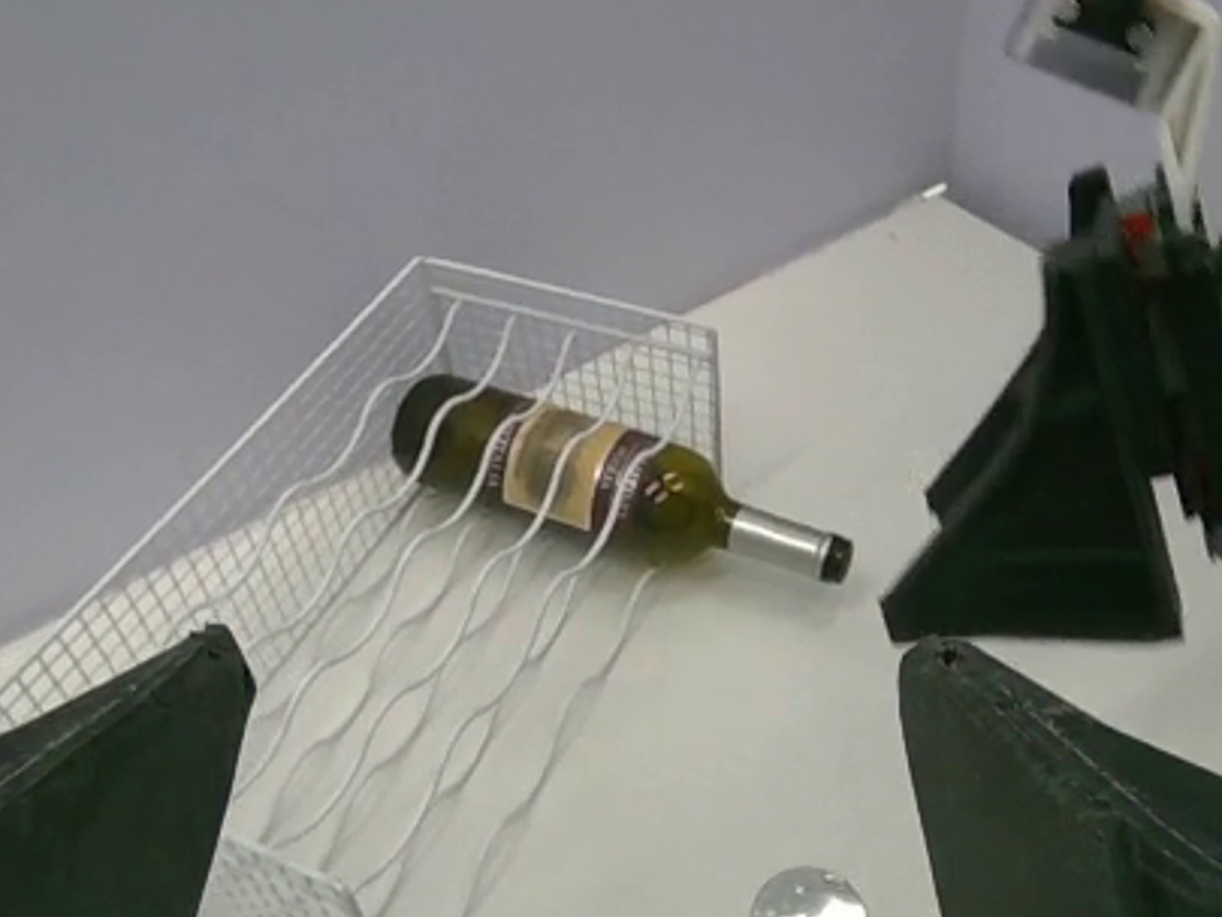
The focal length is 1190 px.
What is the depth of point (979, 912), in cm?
12.0
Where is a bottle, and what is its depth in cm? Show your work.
Location: (674, 505)
Opposite edges: (400, 413), (849, 563)
Size in the image = sqrt((849 - 400)^2 + (563 - 413)^2) = 473 px
Physical size: about 29.4 cm
Depth = focal length * physical size / size in the image = 1190 * 29.4 / 473 = 74.0 cm
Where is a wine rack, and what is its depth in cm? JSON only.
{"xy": [426, 634], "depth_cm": 71.3}
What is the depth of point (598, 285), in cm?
85.9
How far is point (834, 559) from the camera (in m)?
0.674
